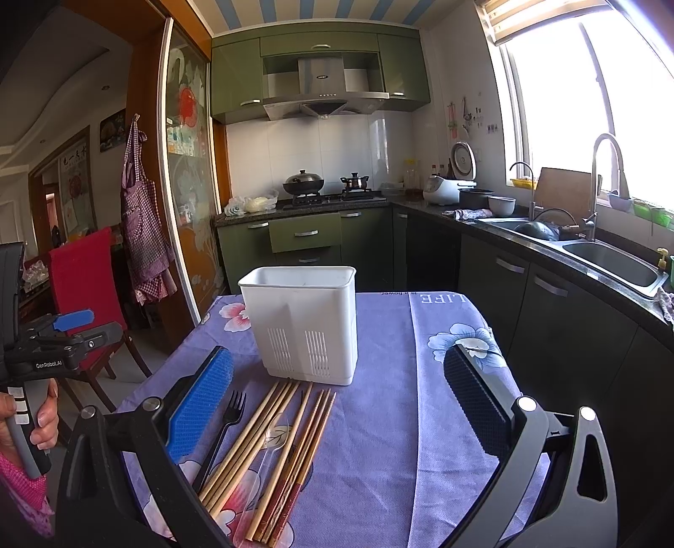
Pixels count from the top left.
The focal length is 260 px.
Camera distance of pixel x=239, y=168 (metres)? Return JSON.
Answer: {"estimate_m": 2.05}
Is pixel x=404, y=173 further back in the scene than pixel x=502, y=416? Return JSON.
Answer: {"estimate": true}
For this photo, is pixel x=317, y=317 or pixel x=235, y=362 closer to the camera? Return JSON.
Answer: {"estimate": "pixel x=317, y=317"}
